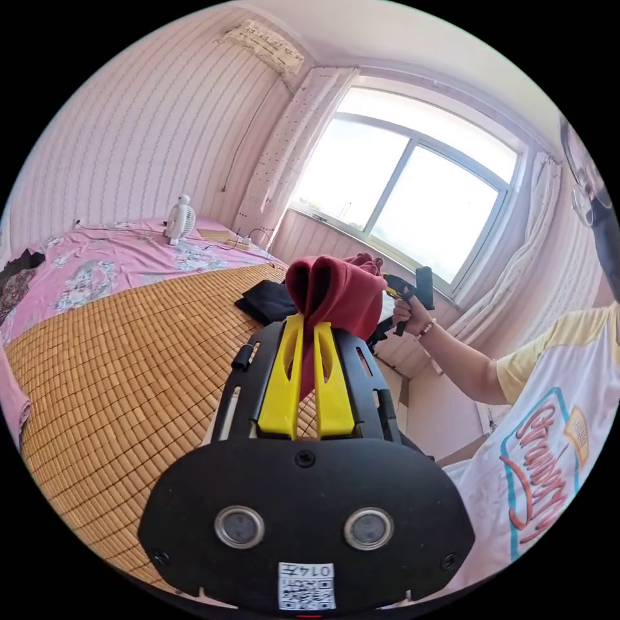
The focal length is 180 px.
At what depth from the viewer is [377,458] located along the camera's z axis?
0.149ft

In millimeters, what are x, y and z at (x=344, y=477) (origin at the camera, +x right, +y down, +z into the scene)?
(9, 47, 41)

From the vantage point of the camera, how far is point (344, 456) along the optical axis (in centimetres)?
4.7

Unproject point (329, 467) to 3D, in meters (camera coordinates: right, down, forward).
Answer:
(0.005, 0.045, 0.044)

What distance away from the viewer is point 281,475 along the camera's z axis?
4.1 cm

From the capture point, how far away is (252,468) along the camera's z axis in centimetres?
4.2

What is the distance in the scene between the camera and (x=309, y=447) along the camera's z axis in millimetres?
49

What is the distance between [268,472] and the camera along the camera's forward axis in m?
0.042

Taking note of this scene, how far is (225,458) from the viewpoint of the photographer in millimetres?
43

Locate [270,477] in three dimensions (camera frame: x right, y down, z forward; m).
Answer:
(-0.012, 0.047, 0.040)

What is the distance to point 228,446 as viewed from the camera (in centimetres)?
4.7

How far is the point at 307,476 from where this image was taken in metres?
0.041
